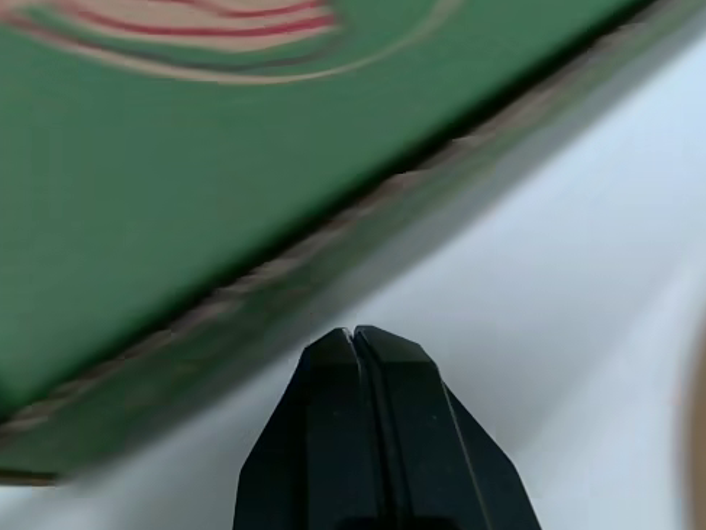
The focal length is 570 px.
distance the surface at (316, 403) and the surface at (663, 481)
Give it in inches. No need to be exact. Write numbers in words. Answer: four inches
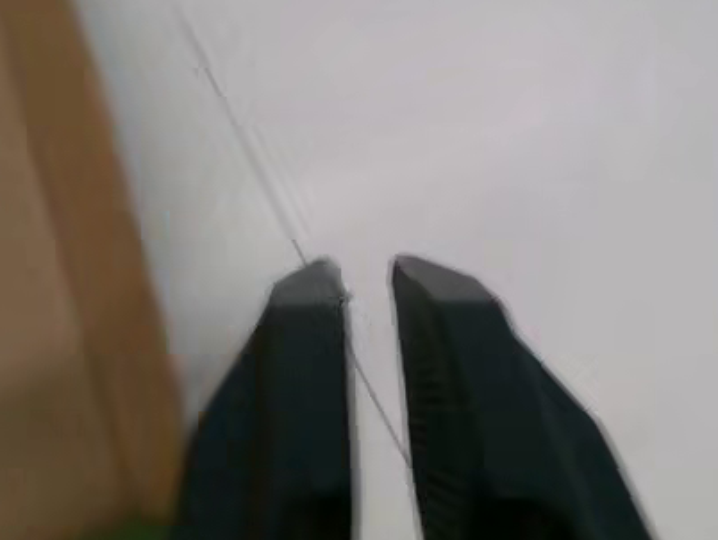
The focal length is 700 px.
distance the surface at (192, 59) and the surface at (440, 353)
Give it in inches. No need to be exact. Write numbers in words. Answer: six inches
